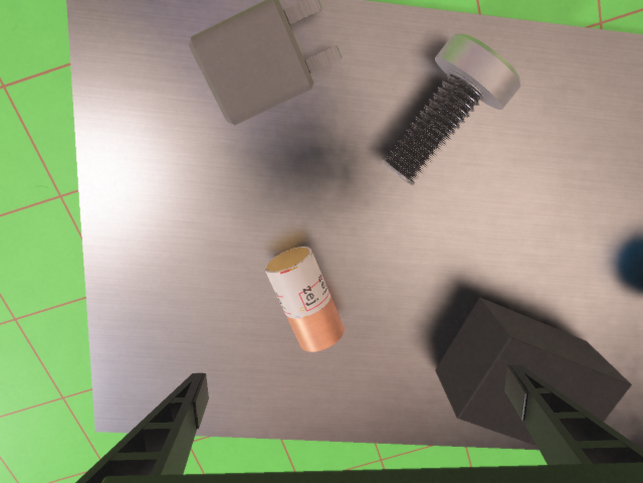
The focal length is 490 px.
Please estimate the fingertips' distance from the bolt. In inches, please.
5.3 inches.

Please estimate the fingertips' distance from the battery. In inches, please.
3.8 inches.

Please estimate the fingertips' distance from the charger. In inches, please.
5.4 inches.

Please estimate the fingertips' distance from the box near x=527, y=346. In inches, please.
5.1 inches.

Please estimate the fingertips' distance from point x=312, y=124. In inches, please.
5.4 inches.

